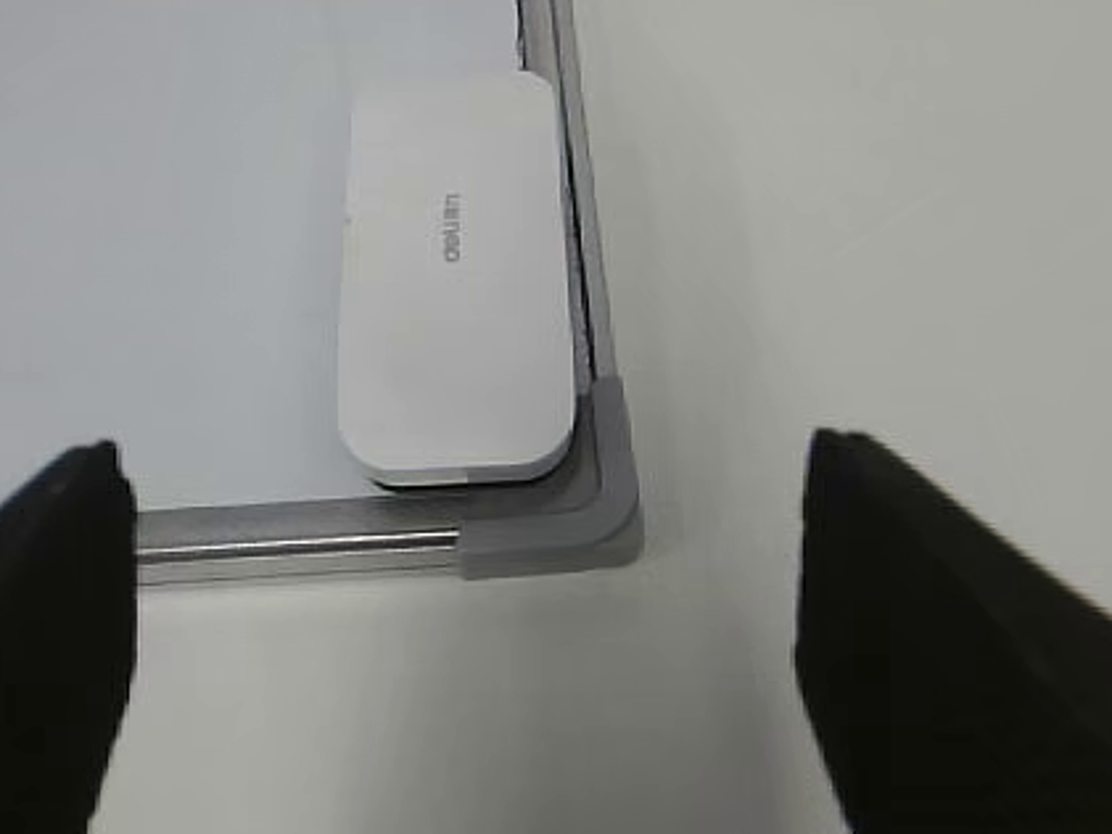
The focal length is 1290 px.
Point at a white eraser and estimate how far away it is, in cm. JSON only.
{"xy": [452, 304], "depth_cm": 34.4}
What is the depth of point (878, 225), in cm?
38.6
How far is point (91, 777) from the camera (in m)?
0.107
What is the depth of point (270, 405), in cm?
36.0
